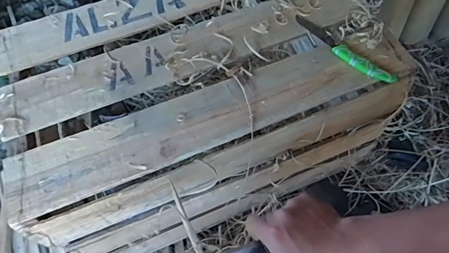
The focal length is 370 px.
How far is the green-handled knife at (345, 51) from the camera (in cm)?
55.6
